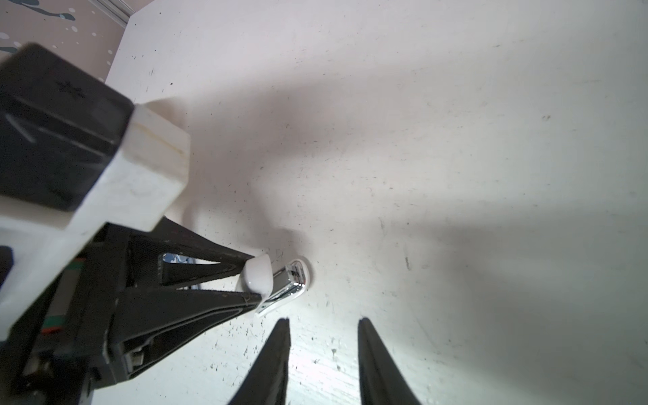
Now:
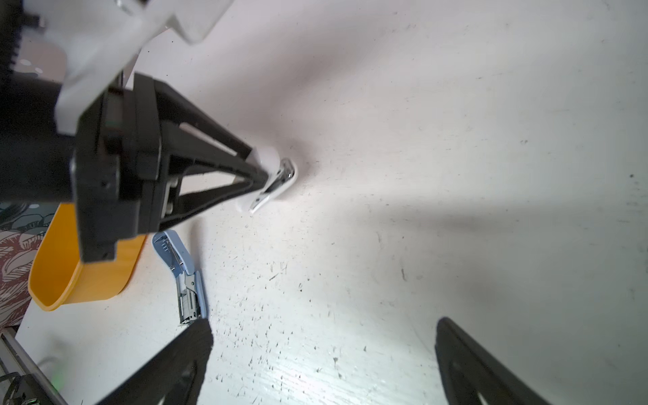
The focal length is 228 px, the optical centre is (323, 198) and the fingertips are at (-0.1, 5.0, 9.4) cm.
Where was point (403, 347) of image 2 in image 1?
[406, 339]
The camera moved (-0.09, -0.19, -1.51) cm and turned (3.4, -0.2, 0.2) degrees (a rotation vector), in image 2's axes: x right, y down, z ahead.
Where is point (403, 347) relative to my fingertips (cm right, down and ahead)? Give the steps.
In image 1: (406, 339)
Lens distortion: small, but non-square pixels can throw off triangulation
Depth: about 15.7 cm
Right of the camera: about 5.6 cm
Down from the camera: about 9.6 cm
Offset = (right, down, depth) - fingertips = (5.6, 9.6, 15.7) - (-0.1, 5.0, 9.4) = (5.7, 4.6, 6.3) cm
Is that point where the fingertips would close? no
